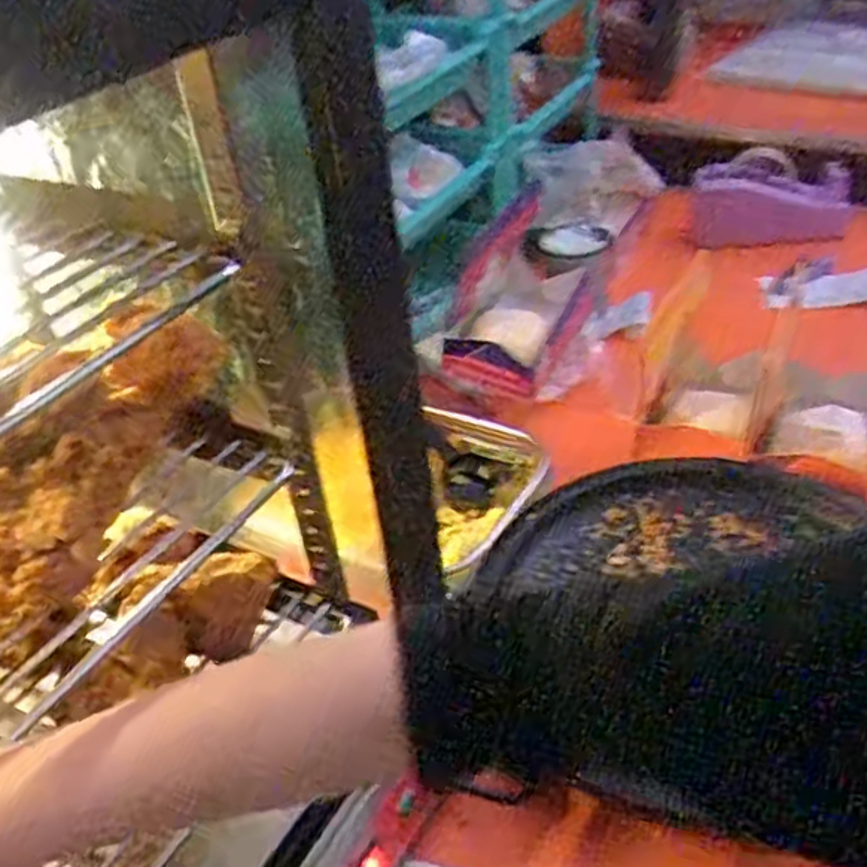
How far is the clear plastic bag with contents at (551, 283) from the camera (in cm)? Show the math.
Opposite edges: (613, 133), (519, 400)
Physical span ≈ 32.9 cm
Span in pixels = √((613 - 519)² + (400 - 133)²) = 283 px
Focal length ≈ 900 px
Distance = focal length × physical span / span in pixels = 900 × 32.9 / 283 = 104.6 cm
